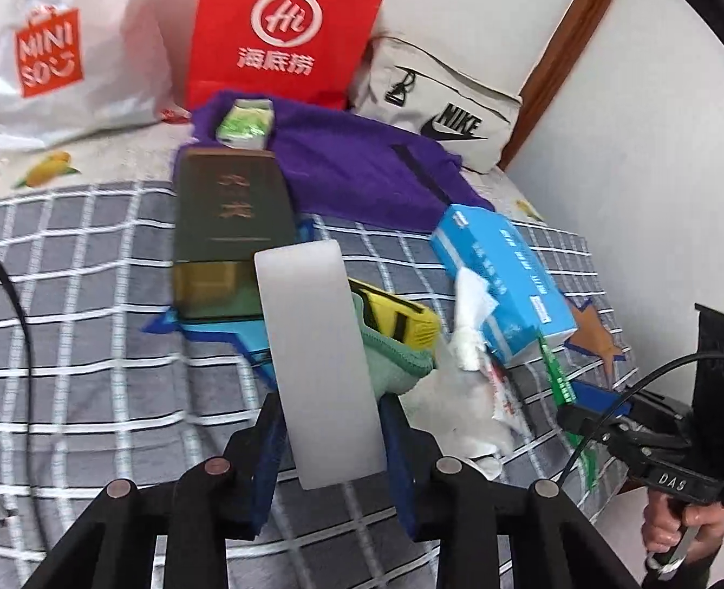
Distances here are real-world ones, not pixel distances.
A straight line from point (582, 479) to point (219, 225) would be 35.5 centimetres long.
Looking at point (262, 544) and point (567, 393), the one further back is point (567, 393).
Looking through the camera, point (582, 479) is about 21.9 centimetres away.
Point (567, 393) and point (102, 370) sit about 30.0 centimetres from each other.
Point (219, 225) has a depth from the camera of 17.5 centimetres.
